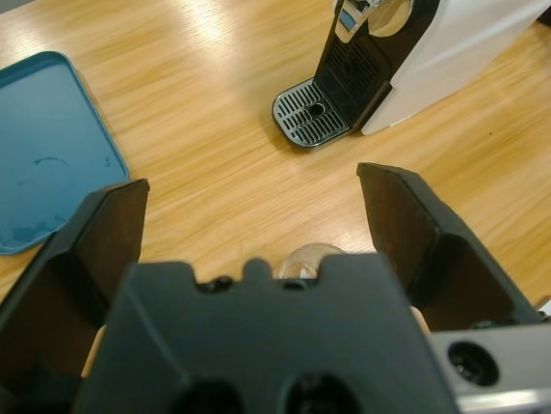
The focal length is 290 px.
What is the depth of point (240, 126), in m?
0.369
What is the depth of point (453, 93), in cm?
39.7
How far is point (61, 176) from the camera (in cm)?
33.8
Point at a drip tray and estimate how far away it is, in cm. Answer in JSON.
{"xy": [305, 115], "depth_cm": 35.0}
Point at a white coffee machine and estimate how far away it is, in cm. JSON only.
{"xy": [423, 18], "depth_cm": 20.6}
